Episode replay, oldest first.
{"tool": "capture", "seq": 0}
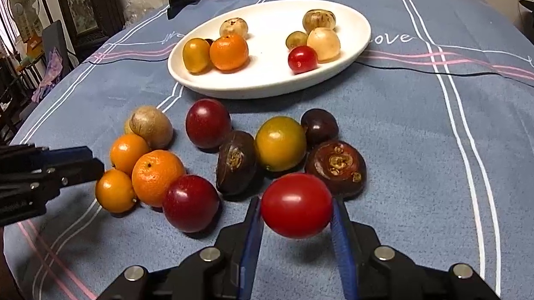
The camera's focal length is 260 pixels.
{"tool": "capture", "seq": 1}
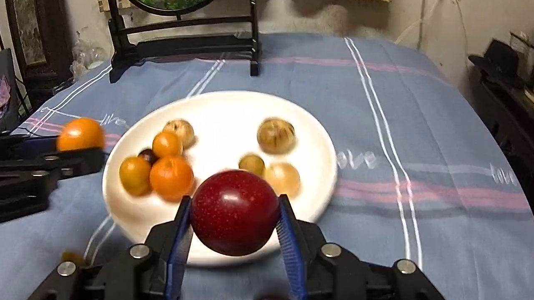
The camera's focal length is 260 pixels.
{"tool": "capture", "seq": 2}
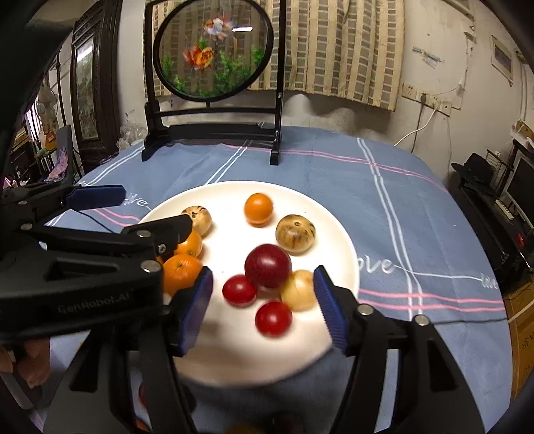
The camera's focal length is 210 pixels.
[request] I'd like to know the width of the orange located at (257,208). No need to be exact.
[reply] 4 cm
